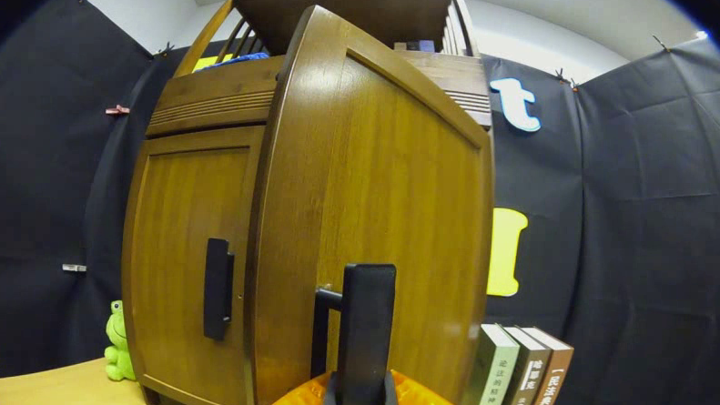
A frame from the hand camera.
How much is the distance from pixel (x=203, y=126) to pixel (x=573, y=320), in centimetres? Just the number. 127.3
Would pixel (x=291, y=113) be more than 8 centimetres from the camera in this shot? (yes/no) Yes.
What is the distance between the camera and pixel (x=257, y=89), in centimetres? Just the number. 40.6
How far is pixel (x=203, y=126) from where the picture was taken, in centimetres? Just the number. 40.1
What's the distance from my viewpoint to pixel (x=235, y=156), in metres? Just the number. 0.383
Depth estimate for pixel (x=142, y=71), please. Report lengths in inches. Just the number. 35.8
